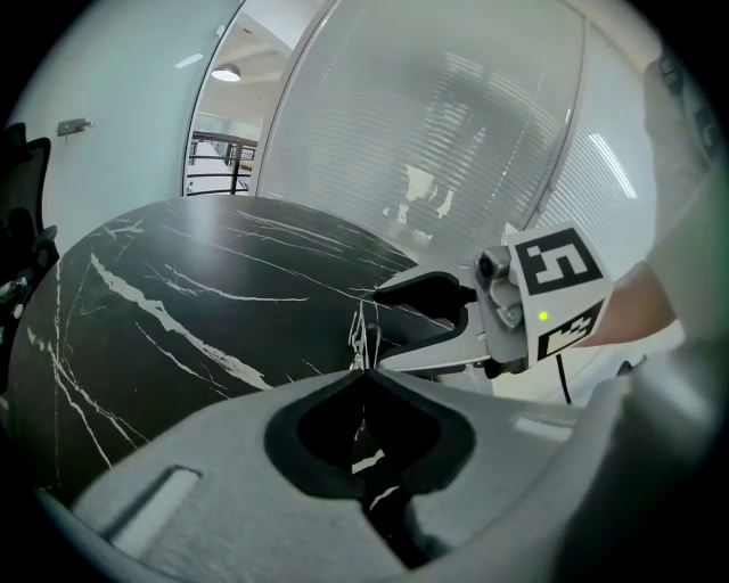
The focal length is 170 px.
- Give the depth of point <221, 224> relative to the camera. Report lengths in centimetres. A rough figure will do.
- 27 cm
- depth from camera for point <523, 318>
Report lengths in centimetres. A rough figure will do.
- 10 cm
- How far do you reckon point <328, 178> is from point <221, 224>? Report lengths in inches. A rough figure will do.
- 18 in
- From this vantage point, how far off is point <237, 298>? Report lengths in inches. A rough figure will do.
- 7 in
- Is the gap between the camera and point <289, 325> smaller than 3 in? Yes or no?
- No
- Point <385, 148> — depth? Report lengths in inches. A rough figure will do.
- 20 in
